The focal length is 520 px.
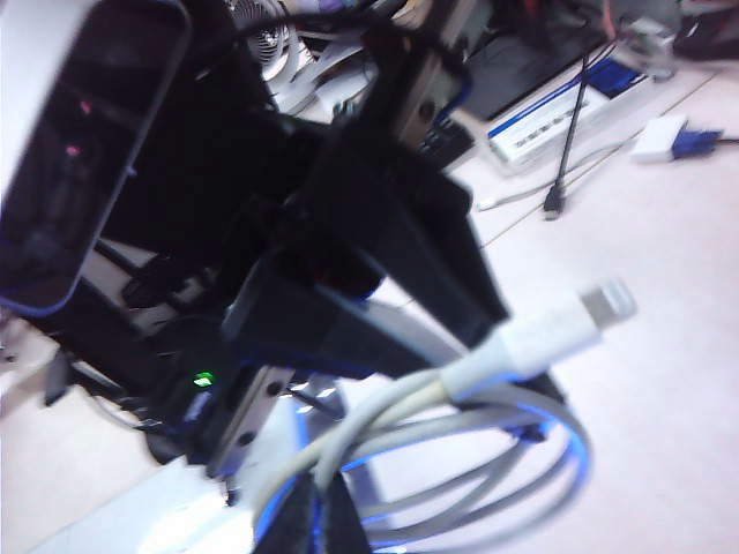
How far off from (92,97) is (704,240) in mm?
496

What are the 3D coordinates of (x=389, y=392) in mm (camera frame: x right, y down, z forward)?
(3, 23, 105)

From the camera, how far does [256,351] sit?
150mm

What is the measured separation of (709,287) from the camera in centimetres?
43.0

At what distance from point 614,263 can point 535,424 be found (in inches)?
16.94

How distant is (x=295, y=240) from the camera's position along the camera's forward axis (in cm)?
15.0

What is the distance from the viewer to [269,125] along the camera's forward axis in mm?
154

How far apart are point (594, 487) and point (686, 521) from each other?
0.060 metres

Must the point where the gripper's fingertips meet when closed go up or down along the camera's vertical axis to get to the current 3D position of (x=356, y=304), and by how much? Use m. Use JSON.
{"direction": "up", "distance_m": 0.029}

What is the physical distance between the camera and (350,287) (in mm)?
157

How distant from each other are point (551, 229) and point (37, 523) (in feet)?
7.558

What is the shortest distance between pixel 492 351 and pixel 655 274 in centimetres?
43.0

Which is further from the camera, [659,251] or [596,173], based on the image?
[596,173]

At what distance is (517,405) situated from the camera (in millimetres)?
106

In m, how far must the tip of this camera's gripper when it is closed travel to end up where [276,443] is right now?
0.517

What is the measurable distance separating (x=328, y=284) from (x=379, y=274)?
1.8cm

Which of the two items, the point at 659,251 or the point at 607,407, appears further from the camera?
the point at 659,251

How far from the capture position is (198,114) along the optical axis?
140 millimetres

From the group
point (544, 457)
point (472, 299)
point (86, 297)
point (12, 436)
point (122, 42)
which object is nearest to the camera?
point (122, 42)

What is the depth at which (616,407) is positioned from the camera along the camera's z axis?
0.405 metres

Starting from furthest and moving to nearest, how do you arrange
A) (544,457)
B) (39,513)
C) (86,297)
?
(39,513)
(86,297)
(544,457)

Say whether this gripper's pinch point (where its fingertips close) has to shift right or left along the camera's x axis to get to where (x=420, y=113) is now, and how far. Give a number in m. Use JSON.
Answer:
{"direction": "right", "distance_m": 0.022}

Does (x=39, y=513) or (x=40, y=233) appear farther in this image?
(x=39, y=513)

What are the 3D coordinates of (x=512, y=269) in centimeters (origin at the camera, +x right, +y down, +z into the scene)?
(14.5, -0.6, 56.2)

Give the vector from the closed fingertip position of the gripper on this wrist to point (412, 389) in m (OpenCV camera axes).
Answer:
(0.016, -0.014, 0.009)

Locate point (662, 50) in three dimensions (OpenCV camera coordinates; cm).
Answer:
(35.5, -27.9, 65.3)

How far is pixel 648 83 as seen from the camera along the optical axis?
24.85 inches
